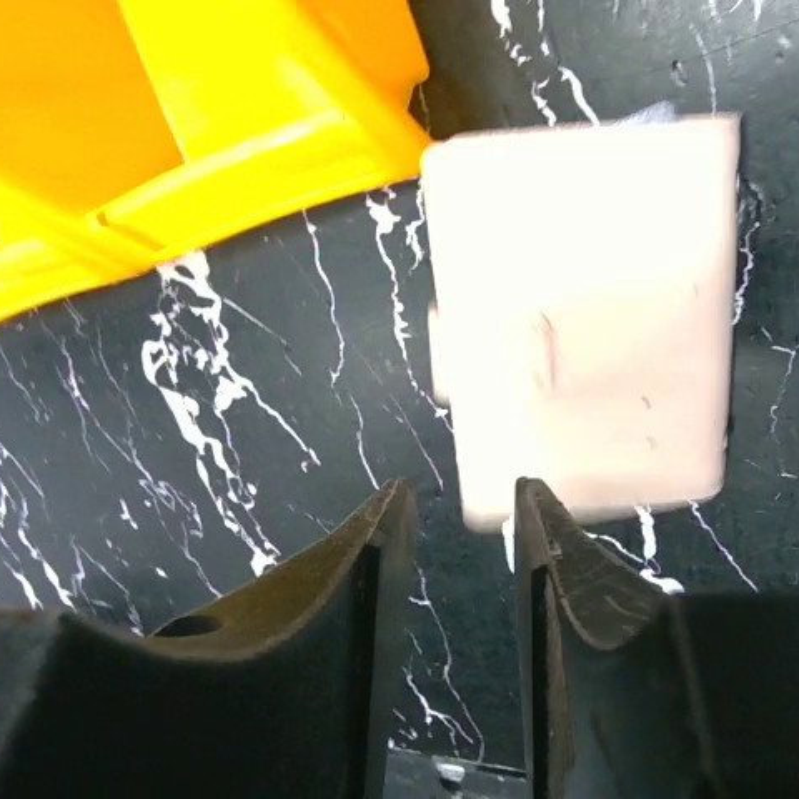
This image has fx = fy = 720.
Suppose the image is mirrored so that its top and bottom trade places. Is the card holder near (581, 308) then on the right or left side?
Right.
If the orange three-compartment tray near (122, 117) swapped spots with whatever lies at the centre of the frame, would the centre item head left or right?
Left.
